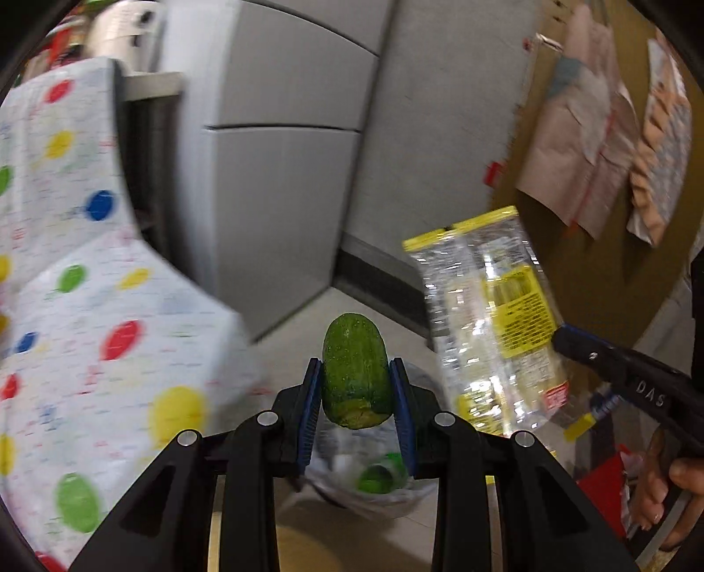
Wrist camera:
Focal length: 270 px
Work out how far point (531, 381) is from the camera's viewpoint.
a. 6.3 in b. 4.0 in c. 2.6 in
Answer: a
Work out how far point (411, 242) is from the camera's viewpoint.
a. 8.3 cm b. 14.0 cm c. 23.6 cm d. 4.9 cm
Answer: c
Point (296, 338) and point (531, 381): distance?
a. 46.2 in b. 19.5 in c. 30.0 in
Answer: c
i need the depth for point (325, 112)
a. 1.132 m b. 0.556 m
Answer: b
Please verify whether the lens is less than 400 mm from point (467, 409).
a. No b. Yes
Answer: b
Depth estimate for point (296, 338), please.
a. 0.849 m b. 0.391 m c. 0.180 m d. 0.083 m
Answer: a
